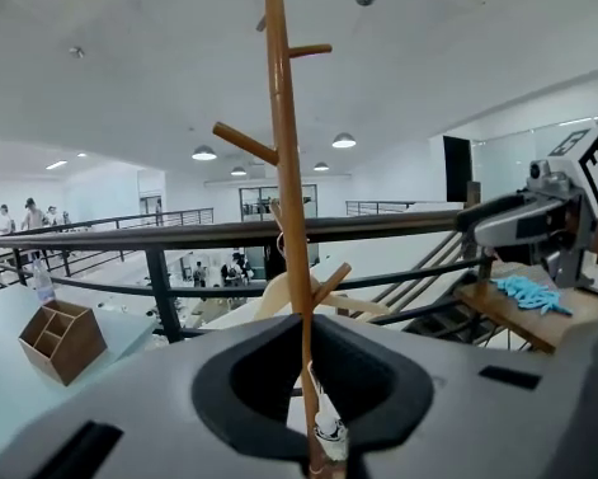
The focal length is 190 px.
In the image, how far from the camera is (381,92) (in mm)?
2825

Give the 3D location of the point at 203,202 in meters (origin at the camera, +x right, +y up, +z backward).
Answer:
(-3.294, 1.229, -6.171)

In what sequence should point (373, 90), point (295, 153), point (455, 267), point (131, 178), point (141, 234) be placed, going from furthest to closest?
point (131, 178)
point (373, 90)
point (455, 267)
point (141, 234)
point (295, 153)

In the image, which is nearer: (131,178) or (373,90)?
(373,90)

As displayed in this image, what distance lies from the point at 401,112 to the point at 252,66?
2.927 metres

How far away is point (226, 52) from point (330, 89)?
6.167ft

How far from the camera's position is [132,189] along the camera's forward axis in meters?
3.689

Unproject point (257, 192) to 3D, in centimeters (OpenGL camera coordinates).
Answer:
(-145.5, 161.1, -641.5)

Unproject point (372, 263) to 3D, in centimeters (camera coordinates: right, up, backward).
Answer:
(84.9, -28.9, -214.1)

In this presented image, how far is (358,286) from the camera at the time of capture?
654mm

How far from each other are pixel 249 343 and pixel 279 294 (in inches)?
8.00

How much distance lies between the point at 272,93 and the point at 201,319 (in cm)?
590.4

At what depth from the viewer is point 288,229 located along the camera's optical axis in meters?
0.245

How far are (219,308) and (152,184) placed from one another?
12.085ft

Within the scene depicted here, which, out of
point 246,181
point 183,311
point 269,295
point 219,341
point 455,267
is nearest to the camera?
point 219,341

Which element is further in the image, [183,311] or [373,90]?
[183,311]

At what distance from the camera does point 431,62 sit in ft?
6.094

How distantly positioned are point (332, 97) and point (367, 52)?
1.154 m

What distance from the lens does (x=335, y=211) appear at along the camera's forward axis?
6179 mm

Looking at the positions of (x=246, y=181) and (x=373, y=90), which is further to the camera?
(x=246, y=181)

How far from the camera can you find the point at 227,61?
2.088m

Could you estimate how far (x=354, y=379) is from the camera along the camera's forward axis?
73 millimetres

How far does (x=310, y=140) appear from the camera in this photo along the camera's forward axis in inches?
186.49
